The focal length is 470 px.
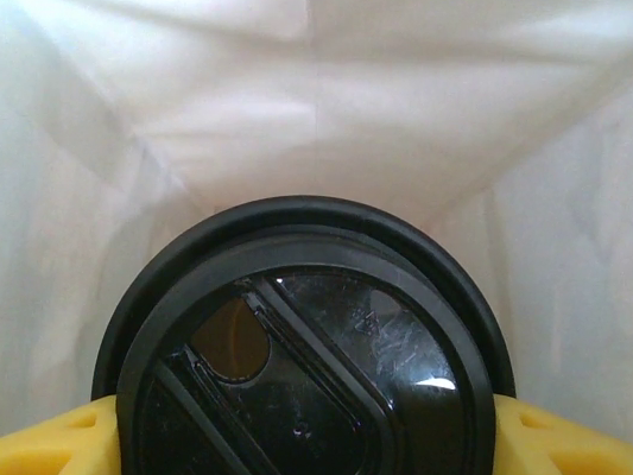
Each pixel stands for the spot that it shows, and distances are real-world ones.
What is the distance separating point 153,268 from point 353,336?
0.042m

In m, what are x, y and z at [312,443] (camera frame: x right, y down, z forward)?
(-0.001, 0.037, 0.083)

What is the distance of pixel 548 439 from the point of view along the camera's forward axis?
0.073 meters

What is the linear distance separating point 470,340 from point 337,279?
0.026m

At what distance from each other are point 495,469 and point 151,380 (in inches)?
2.50

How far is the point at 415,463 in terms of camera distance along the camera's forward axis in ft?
0.266

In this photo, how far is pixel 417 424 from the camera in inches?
3.22

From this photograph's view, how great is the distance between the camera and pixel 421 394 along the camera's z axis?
82mm

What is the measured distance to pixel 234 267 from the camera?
8.1 centimetres

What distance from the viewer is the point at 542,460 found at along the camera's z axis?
0.068 m

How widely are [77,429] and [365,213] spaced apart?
64mm

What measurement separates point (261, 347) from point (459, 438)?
0.037m

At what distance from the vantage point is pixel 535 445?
72 mm

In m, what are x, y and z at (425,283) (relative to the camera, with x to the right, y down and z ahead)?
(0.020, 0.008, 0.084)

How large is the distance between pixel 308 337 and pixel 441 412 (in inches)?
1.05

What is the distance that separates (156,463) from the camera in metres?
0.075

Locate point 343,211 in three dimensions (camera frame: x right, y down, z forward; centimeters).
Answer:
(0.5, -0.5, 9.3)

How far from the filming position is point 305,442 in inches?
3.25
